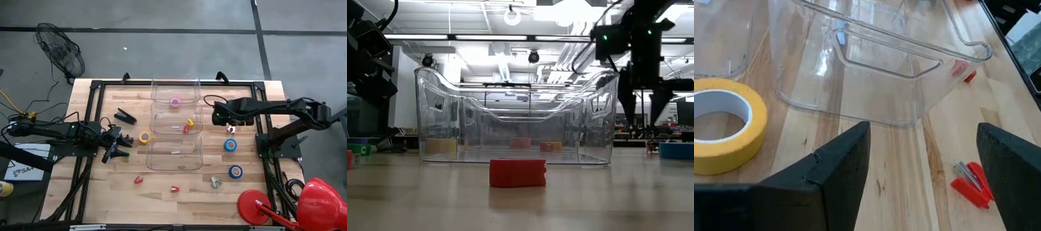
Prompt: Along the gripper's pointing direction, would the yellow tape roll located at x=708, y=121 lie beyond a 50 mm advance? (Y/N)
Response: Y

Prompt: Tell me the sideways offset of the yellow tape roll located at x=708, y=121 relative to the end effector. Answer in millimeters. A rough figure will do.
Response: left 155 mm

